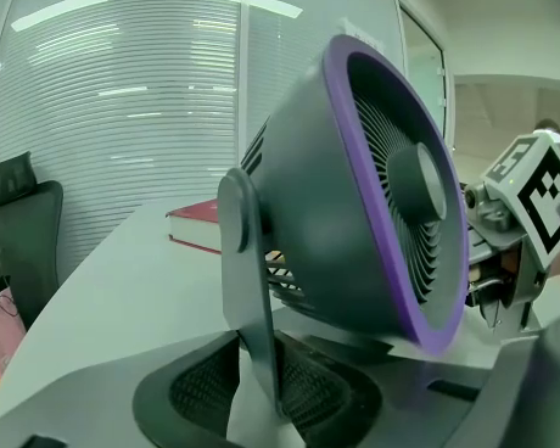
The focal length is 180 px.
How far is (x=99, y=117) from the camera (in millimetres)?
423

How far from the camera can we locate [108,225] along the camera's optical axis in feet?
1.749

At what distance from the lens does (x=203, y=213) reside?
0.962ft

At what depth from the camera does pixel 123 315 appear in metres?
0.126

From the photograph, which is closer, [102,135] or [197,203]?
[197,203]

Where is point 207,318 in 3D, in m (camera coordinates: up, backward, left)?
(-0.086, -0.146, 0.065)

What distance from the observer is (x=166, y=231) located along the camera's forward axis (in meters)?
0.336

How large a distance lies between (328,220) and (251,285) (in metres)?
0.048

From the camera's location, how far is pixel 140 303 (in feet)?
0.480

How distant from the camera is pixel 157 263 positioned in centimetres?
22.3

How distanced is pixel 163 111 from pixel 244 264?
0.727 meters

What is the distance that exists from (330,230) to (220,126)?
2.402ft

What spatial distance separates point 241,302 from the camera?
94 millimetres

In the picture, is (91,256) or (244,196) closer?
(244,196)

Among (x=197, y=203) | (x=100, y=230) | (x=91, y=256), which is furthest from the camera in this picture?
(x=100, y=230)

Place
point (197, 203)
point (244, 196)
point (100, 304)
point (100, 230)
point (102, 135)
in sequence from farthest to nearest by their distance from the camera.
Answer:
1. point (100, 230)
2. point (102, 135)
3. point (197, 203)
4. point (100, 304)
5. point (244, 196)

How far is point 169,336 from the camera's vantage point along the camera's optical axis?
0.119 metres

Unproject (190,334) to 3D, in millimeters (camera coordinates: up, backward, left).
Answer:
(-92, -126, 73)

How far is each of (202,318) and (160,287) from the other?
0.074 metres

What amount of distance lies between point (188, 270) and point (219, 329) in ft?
0.356

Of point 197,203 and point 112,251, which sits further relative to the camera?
point 197,203

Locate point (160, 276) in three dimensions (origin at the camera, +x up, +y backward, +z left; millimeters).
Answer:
(-65, -195, 149)

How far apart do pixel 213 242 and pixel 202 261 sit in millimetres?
35
